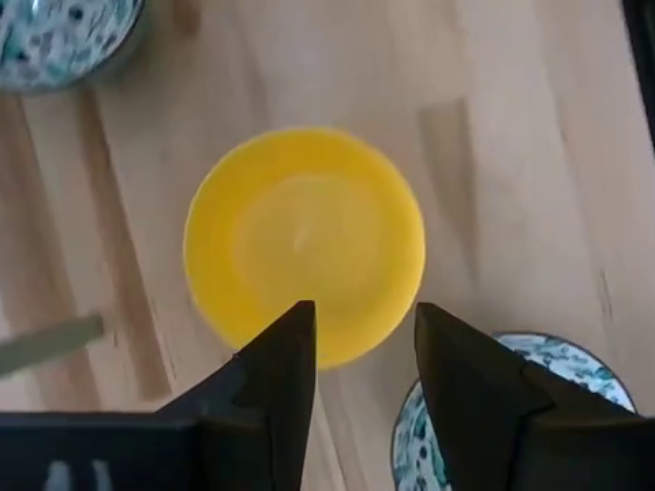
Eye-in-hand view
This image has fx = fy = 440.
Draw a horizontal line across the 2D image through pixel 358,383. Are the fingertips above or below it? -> Above.
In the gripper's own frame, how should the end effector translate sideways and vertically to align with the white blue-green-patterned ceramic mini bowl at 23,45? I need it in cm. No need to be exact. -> Left: 18 cm; up: 8 cm.
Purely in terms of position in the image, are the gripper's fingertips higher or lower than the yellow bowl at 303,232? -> Lower.
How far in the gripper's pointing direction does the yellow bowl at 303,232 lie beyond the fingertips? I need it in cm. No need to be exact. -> ~15 cm.
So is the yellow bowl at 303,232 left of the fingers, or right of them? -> Left.
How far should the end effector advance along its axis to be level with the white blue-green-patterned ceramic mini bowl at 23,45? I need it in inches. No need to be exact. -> ~7 in.
